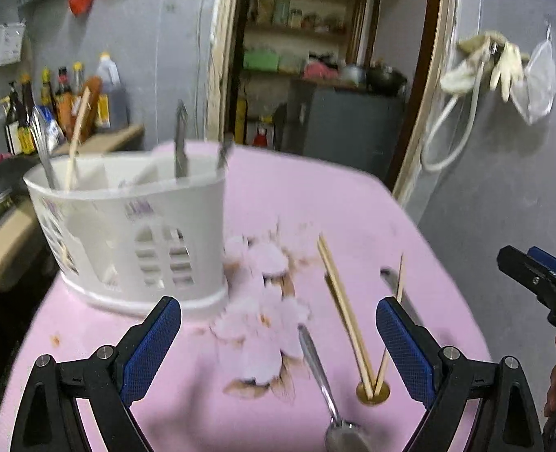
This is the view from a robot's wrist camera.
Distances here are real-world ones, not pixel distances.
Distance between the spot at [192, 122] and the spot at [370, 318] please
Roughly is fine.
roughly 72 cm
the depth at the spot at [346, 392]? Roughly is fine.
Around 16 cm.
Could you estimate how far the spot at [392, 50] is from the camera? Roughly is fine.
It's roughly 109 cm from the lens.
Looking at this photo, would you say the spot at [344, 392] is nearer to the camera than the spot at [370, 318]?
yes
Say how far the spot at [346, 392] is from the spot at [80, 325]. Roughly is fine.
Looks like 24 cm.
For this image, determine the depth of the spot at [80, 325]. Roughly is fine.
Somewhere near 17 cm.
